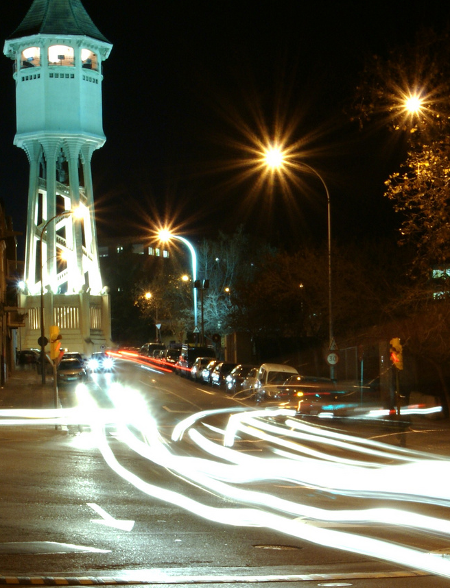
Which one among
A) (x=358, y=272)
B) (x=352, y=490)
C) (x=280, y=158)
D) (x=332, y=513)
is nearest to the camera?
(x=332, y=513)

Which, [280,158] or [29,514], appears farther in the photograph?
[280,158]

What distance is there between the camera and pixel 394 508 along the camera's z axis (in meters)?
13.1

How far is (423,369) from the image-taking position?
40211 mm

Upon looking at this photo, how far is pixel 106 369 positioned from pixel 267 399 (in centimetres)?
3179

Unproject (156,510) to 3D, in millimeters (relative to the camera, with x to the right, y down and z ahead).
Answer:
(-950, 2996, 13076)

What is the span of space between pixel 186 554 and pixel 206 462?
29.1 ft

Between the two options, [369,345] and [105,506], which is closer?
[105,506]

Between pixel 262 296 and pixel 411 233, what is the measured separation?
3750cm

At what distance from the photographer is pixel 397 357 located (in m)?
24.7

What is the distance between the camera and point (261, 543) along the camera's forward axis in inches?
424

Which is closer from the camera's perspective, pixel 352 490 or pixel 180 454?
pixel 352 490

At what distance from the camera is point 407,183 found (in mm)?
16823

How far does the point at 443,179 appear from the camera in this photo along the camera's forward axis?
1611 cm

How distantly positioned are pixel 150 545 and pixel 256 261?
68003 mm

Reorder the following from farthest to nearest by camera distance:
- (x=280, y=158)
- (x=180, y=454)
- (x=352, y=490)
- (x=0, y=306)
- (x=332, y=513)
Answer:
1. (x=0, y=306)
2. (x=280, y=158)
3. (x=180, y=454)
4. (x=352, y=490)
5. (x=332, y=513)

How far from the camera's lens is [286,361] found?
57.4 metres

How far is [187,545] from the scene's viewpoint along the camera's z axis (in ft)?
34.4

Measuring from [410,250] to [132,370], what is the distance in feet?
87.3

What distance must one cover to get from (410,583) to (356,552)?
5.29 feet

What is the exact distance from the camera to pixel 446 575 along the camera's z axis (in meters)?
8.78

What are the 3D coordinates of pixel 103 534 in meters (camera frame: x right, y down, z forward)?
(-1.42, 2.82, 11.12)

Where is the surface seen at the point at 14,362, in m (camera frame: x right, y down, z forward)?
(-16.53, 5.34, 74.24)
